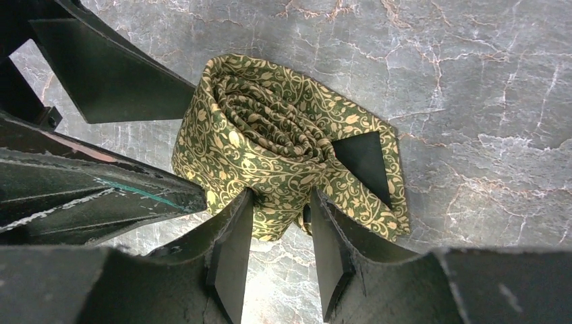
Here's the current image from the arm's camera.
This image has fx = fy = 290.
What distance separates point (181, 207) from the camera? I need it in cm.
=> It's about 12.4 centimeters away.
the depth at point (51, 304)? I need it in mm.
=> The depth is 30 millimeters.
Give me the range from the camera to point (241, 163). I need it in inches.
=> Looks like 5.2 inches.
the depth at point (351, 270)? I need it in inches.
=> It's about 2.5 inches away.
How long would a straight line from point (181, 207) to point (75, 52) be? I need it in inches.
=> roughly 4.0 inches
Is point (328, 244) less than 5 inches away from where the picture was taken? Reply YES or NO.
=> YES
